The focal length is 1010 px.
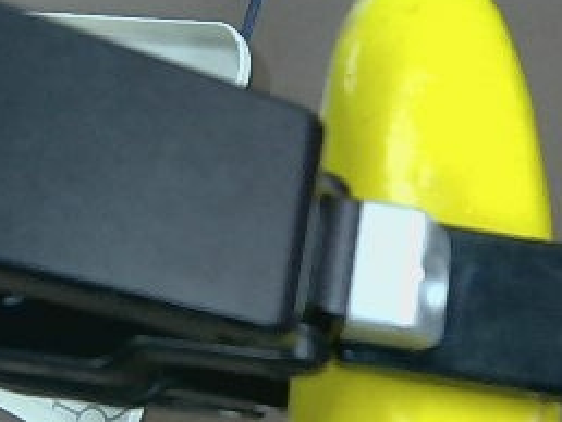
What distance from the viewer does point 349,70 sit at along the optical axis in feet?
0.506

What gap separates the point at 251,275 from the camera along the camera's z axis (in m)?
0.114

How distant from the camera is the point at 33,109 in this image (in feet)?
0.353

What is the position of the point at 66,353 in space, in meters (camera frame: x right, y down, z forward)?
(-0.030, 0.020, 0.141)

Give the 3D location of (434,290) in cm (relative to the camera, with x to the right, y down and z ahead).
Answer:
(1.9, 1.0, 12.7)

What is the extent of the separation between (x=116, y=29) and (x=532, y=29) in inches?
12.49

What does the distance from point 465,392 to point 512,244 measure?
0.021 metres

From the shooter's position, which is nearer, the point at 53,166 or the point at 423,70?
the point at 53,166

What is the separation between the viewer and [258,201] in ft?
0.378

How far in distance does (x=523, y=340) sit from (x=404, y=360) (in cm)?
1.6

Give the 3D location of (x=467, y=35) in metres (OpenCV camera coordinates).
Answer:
(0.028, -0.026, 0.150)

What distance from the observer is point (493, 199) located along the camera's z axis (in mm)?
144

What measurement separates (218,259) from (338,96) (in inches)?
1.97

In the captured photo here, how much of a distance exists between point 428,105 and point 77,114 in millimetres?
57

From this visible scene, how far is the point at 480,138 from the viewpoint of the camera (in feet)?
0.477

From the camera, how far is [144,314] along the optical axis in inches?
4.45

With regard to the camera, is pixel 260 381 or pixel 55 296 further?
pixel 260 381

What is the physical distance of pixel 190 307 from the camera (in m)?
0.112

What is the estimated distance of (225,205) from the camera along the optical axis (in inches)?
4.47

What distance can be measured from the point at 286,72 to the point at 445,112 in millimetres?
438
